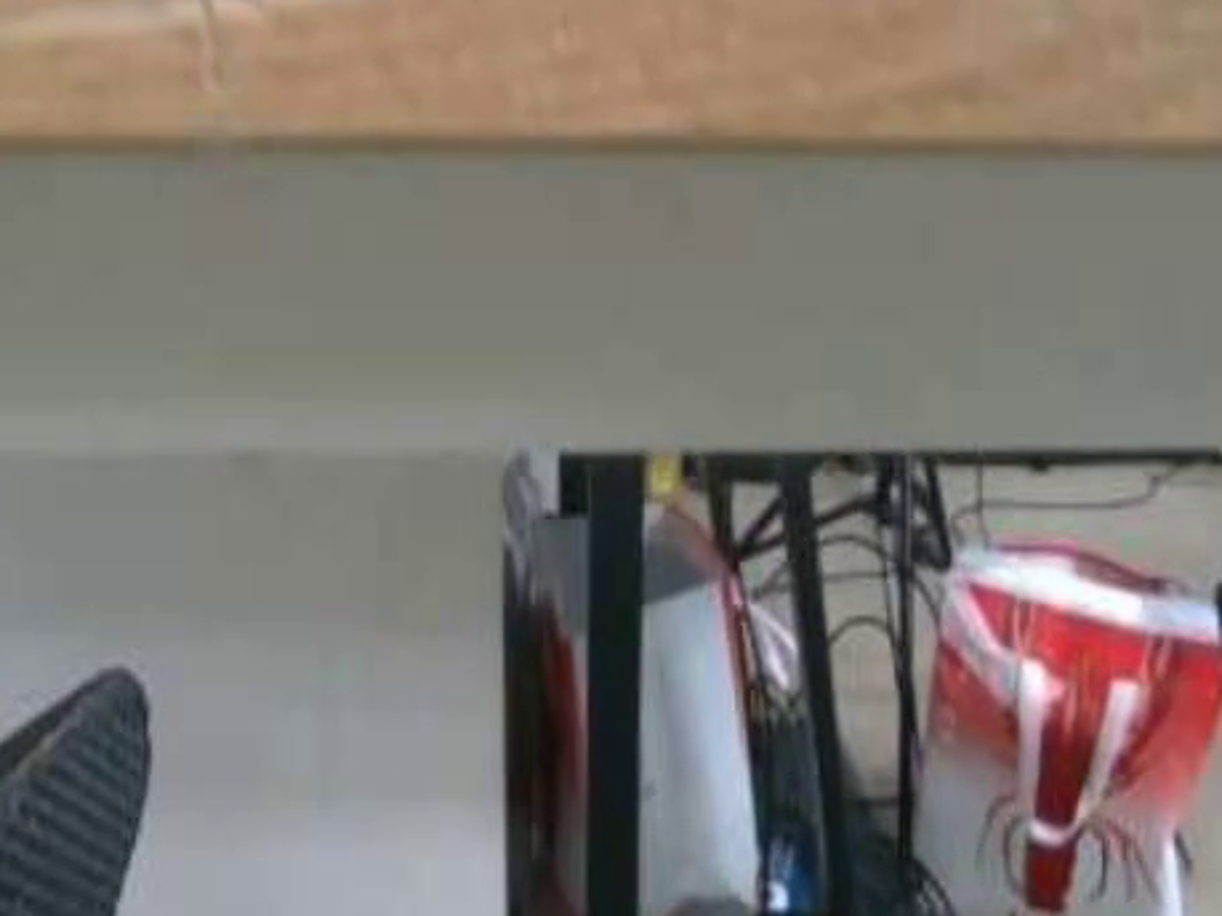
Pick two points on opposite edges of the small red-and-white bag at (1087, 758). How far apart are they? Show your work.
Real span ≈ 27.1 cm
Edges: (921, 732), (1202, 776)
Span in pixels = sqrt((1202 - 921)^2 + (776 - 732)^2) = 284 px
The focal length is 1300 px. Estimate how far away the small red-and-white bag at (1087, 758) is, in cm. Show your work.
Distance = focal length * real span / span in pixels = 1300 * 27.1 / 284 = 124.0 cm
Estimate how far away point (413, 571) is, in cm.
80.6
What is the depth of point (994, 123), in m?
0.128
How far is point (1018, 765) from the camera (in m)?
1.312
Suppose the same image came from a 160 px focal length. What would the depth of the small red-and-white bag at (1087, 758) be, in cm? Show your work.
Distance = focal length * real span / span in pixels = 160 * 27.1 / 284 = 15.3 cm
